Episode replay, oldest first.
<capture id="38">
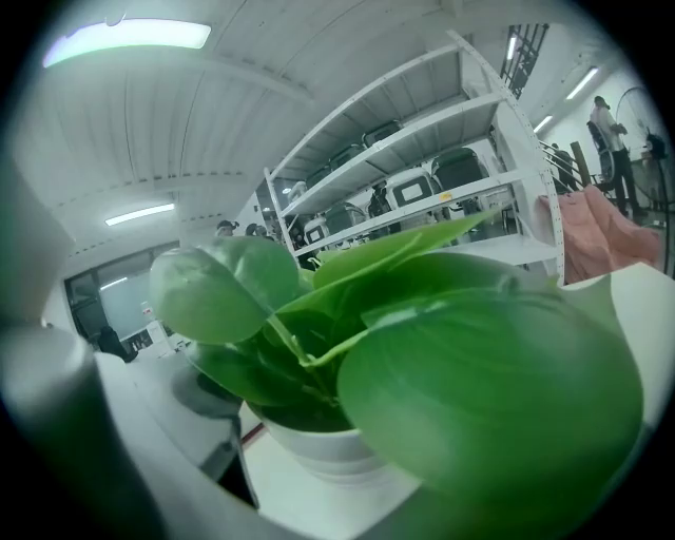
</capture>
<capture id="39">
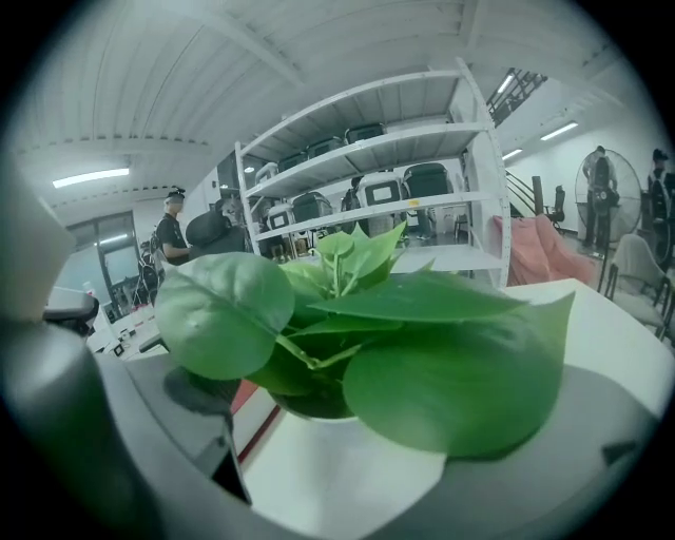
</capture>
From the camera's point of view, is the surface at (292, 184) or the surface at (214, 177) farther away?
surface at (214, 177)
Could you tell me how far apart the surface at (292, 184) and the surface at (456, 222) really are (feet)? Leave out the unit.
11.6
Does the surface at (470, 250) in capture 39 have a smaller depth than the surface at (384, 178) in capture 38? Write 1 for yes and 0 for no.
1
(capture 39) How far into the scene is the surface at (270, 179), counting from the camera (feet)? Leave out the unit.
3.6
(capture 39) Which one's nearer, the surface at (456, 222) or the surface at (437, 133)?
surface at (437, 133)
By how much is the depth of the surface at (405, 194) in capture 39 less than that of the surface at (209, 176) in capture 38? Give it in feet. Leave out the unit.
3.5
